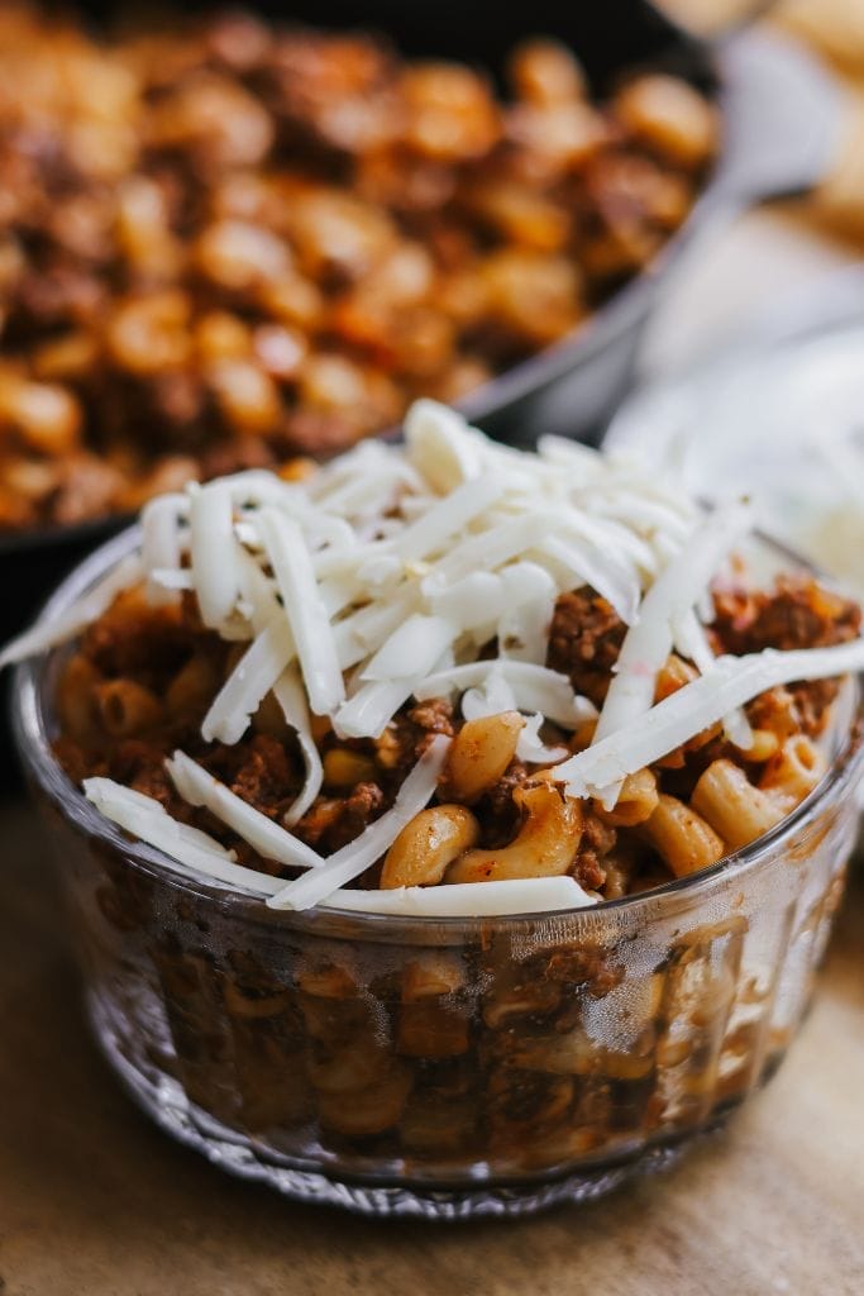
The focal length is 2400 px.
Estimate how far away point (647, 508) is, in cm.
35.0
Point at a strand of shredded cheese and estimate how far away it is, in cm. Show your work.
Pixel: (370, 835)
Opposite edges: (271, 908), (448, 747)
Apparent span = √((448 − 271)² + (908 − 747)²) = 239 px
Actual span ≈ 3.2 cm
Distance = focal length × actual span ÷ apparent span = 2400 × 3.2 ÷ 239 = 32.1 cm
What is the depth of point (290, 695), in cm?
32.9
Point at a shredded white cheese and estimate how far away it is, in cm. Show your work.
Pixel: (468, 899)
Opposite edges: (325, 904), (592, 896)
Apparent span = √((592 − 325)² + (904 − 896)²) = 267 px
Actual span ≈ 3.4 cm
Distance = focal length × actual span ÷ apparent span = 2400 × 3.4 ÷ 267 = 30.6 cm
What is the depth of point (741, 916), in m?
0.326
